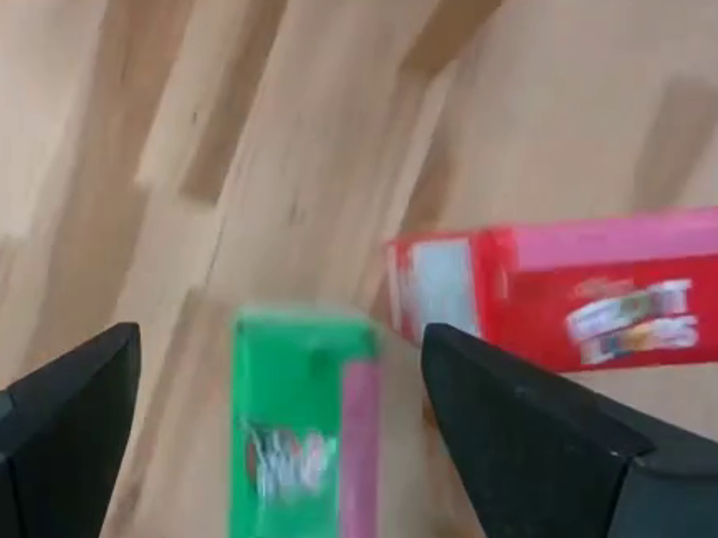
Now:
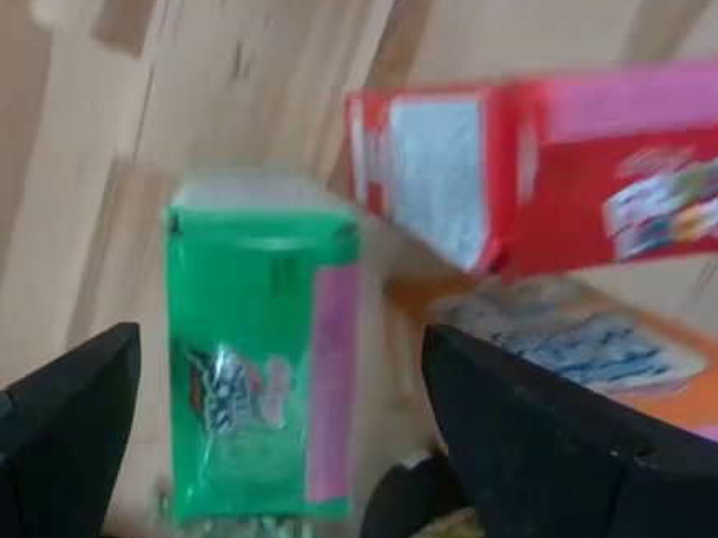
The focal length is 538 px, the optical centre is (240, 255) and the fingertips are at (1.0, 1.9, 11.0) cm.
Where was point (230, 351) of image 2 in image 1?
[278, 424]
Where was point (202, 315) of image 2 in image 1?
[257, 395]
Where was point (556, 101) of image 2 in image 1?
[522, 242]
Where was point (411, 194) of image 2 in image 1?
[428, 316]
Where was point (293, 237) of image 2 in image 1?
[325, 336]
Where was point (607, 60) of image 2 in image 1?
[614, 215]
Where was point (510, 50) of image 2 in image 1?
[525, 205]
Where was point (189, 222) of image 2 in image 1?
[249, 323]
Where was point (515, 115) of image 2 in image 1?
[493, 252]
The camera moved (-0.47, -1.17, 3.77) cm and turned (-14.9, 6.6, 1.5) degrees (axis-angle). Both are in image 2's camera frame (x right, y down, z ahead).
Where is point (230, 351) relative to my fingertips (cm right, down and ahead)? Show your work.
Same point in image 1: (278, 424)
Lens distortion: small
Without the rotation = (278, 424) rotated by (14.9, -6.6, -1.5) degrees = (218, 278)
Shift in y = 278 - 351 = -73 px
Pixels from centre = 278 - 255 = 23 px
Depth = (focal length · move down - pixels from centre · move ahead) / shift = (538 · (-1.17) - 23 · 3.77) / (-73) = (-629.46 - 86.71) / (-73) = -716.17 / (-73) = 9.8 cm
Right of the camera = (x - centre x) · depth / focal length = (230 - 240) · 9.8 / 538 = -0.2 cm
Down from the camera = (y - centre y) · depth / focal length = (351 - 255) · 9.8 / 538 = 1.7 cm
From the fingertips = (right, down, depth) - fingertips = (-0.2, 1.7, 9.8) - (1.0, 1.9, 11.0) = (-1.2, -0.2, -1.2) cm
Between the fingers? yes
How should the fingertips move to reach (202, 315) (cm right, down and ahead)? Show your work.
Same point in image 1: (257, 395)
Lens distortion: small
Without the rotation = (257, 395) rotated by (14.9, -6.6, -1.5) degrees = (197, 252)
Shift in y = 252 - 315 = -63 px
Pixels from centre = 252 - 255 = -3 px
Depth = (focal length · move down - pixels from centre · move ahead) / shift = (538 · (-1.17) - (-3) · 3.77) / (-63) = (-629.46 - (-11.31)) / (-63) = -618.15 / (-63) = 9.8 cm
Right of the camera = (x - centre x) · depth / focal length = (202 - 240) · 9.8 / 538 = -0.7 cm
Down from the camera = (y - centre y) · depth / focal length = (315 - 255) · 9.8 / 538 = 1.1 cm
From the fingertips = (right, down, depth) - fingertips = (-0.7, 1.1, 9.8) - (1.0, 1.9, 11.0) = (-1.7, -0.8, -1.2) cm
Between the fingers? maybe
